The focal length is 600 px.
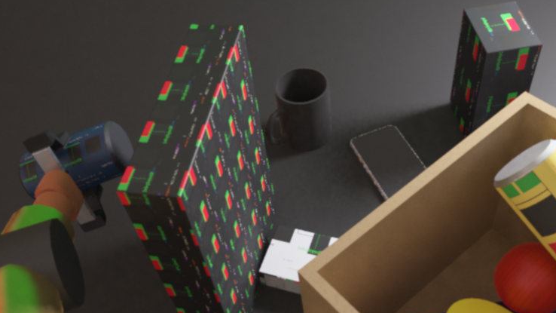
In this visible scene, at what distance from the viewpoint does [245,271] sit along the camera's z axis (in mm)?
669

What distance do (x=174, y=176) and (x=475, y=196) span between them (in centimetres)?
34.6

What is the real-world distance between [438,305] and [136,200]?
0.397 m

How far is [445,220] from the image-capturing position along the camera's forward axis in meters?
0.627

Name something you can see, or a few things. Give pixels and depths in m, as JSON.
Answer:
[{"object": "box", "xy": [290, 256], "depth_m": 0.727}, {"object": "phone", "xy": [387, 159], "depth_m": 0.838}]

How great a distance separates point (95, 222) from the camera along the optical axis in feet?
2.274

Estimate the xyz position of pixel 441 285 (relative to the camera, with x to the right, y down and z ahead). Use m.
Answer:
(0.194, 0.153, 0.709)

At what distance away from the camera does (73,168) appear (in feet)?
2.225

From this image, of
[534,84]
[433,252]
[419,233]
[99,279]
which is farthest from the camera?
[534,84]

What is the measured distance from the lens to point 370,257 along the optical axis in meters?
0.551

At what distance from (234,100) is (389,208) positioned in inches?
7.09

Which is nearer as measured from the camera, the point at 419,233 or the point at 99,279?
the point at 419,233

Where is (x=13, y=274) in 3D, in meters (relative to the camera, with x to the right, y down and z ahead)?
(-0.216, 0.096, 0.480)

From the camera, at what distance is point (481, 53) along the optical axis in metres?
0.740

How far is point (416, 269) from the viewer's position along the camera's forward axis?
2.147 ft

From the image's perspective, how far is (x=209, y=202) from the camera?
1.724 feet

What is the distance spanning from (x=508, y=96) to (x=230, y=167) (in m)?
0.409
